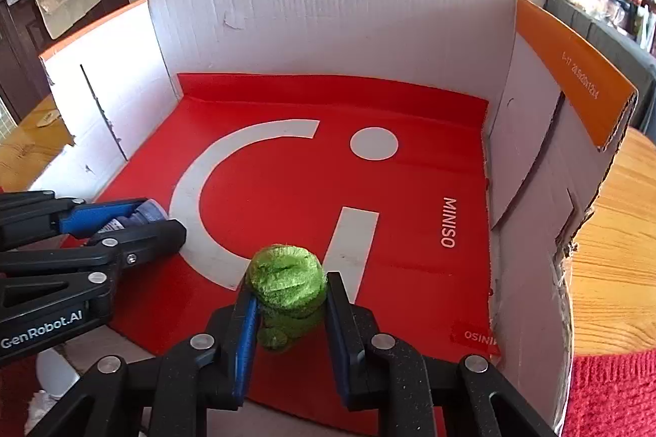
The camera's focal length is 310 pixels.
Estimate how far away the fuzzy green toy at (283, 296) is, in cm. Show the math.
Real size ≈ 2.2 cm
Edge pixels: (258, 301), (325, 289)
Size in pixels = √((325 - 258)² + (301 - 289)²) = 68 px
Distance from the camera = focal length × real size / size in pixels = 310 × 2.2 / 68 = 10.0 cm
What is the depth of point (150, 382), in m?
0.06
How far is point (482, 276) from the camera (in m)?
0.13
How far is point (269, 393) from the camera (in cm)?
10.7
